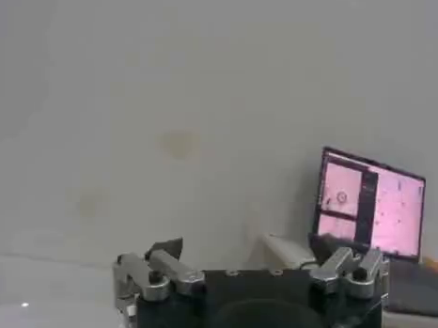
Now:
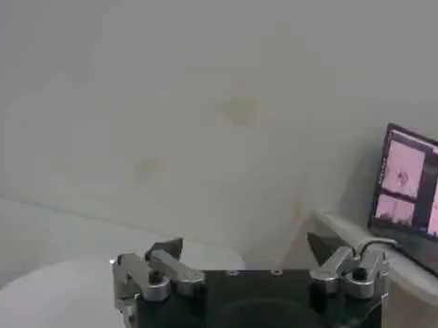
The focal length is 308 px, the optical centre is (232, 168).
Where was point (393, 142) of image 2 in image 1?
[329, 164]
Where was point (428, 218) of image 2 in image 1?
[370, 234]
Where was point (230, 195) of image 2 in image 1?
[177, 225]
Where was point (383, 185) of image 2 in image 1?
[323, 206]
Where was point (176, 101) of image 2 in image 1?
[115, 138]
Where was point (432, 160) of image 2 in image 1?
[369, 178]
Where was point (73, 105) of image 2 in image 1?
[11, 148]
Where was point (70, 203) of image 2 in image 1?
[12, 244]
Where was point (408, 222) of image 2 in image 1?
[350, 239]
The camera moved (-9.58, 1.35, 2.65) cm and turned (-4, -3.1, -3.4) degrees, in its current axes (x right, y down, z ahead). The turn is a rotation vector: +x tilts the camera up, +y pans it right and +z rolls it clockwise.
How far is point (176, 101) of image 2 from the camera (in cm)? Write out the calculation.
Match in image 1: (115, 138)
Lens distortion: small
Without the rotation = (115, 138) rotated by (4, 3.1, 3.4) degrees = (135, 111)
Shift in x = 135 - 176 = -41 px
Pixels from centre = 135 - 232 = -97 px
Depth = (focal length * move right - pixels from centre * move ahead) / shift = (308 * (-9.58) - (-97) * 2.65) / (-41) = (-2950.64 - (-257.05)) / (-41) = -2693.59 / (-41) = 65.7 cm
